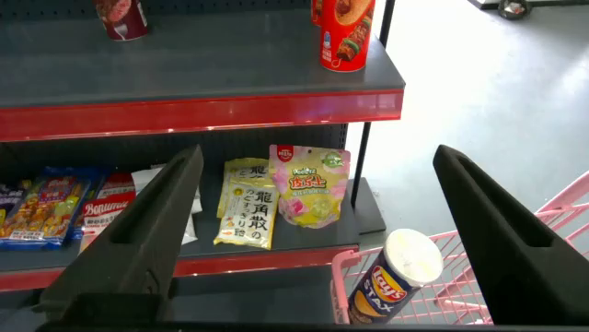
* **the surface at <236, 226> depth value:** 70 cm
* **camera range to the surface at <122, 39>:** 49 cm
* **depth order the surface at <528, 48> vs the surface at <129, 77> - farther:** the surface at <528, 48>
